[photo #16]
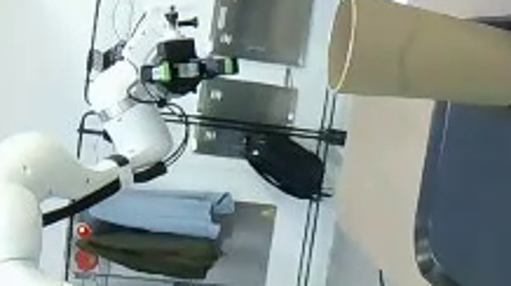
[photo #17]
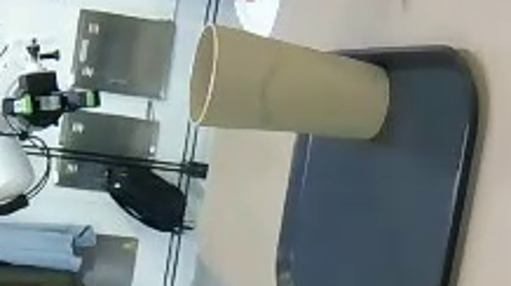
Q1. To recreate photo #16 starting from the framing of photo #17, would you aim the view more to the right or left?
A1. left

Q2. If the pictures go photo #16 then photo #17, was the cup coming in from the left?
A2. no

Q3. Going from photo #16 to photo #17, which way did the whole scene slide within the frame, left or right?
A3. left

